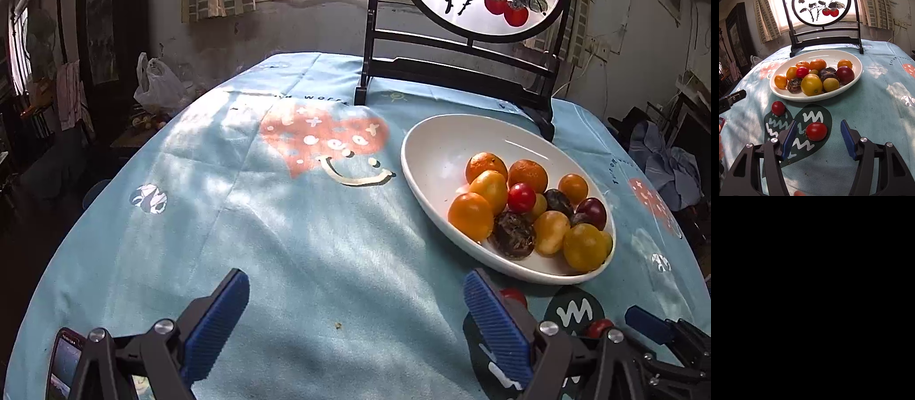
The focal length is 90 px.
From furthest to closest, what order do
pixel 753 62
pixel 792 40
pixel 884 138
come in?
pixel 753 62 > pixel 792 40 > pixel 884 138

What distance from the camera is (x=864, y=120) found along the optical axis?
0.141 m

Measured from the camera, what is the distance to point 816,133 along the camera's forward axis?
12.5 cm

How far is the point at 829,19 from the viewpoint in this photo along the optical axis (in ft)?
1.011

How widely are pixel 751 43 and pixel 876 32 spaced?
1.829 meters

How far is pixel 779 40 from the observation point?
1047 millimetres

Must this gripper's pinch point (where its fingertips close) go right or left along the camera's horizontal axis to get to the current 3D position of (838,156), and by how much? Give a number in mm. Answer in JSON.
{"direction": "right", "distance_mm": 25}

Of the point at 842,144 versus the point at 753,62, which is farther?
the point at 753,62

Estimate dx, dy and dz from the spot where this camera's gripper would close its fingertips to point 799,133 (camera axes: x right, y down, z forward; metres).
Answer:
(-0.036, 0.025, 0.023)

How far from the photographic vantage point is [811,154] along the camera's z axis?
123 millimetres

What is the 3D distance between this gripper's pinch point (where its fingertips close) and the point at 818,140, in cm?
2.8

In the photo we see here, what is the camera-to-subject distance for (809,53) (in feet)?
1.080

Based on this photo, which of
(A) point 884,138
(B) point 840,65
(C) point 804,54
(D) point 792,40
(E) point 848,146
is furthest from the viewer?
(D) point 792,40

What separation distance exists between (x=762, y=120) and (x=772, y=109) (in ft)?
0.151

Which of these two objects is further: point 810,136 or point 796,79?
point 796,79

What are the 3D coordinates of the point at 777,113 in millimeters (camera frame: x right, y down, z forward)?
(-79, 31, 174)

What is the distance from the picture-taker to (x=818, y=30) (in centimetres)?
36.9

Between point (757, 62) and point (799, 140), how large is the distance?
1.228 meters

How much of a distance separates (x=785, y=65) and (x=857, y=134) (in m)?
0.305

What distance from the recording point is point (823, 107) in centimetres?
17.2

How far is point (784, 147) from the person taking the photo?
7.0cm

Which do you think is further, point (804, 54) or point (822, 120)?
point (804, 54)

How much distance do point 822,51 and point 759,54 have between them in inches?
60.30

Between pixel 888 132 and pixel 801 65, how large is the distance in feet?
0.848

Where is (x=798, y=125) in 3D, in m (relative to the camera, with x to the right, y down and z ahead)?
(-0.035, 0.051, 0.164)

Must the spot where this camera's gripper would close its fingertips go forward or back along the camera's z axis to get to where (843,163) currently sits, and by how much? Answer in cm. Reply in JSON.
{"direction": "back", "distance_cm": 2.7}

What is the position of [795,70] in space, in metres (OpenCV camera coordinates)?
(-0.054, -0.069, 0.226)
